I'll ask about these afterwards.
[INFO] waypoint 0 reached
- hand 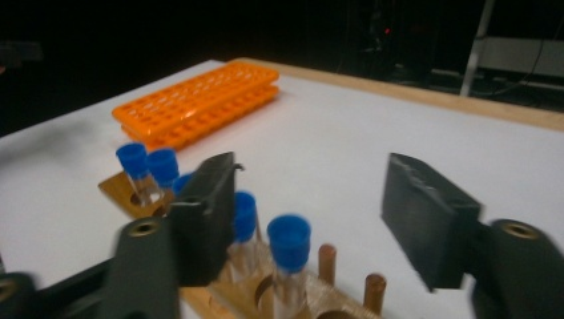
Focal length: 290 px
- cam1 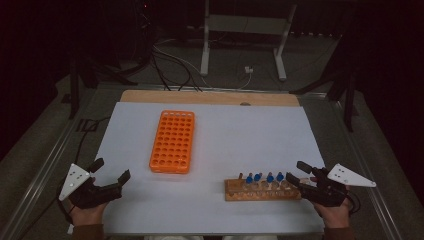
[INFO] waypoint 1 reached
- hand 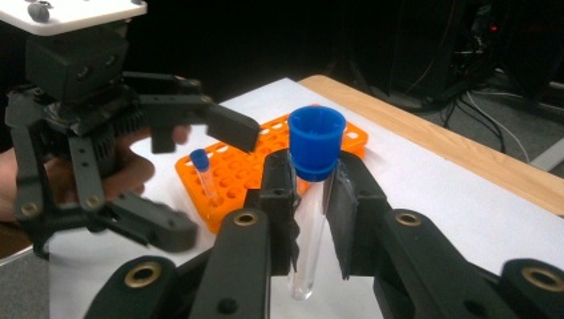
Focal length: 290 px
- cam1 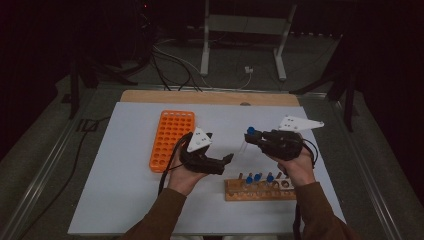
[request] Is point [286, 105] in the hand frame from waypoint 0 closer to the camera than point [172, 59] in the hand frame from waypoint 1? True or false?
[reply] true
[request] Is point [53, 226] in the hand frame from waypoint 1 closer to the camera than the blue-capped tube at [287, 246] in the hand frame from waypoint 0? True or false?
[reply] false
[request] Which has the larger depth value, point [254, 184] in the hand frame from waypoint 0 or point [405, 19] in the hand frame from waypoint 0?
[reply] point [405, 19] in the hand frame from waypoint 0
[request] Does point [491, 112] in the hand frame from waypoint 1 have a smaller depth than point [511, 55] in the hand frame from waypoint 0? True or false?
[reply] false
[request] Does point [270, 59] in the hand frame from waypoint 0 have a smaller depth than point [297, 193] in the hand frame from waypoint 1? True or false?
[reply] false
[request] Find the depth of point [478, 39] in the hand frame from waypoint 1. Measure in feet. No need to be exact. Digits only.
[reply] 5
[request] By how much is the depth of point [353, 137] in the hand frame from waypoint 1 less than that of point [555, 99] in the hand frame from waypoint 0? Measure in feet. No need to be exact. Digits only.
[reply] 4
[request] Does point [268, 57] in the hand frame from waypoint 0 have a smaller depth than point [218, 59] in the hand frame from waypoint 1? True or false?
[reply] false
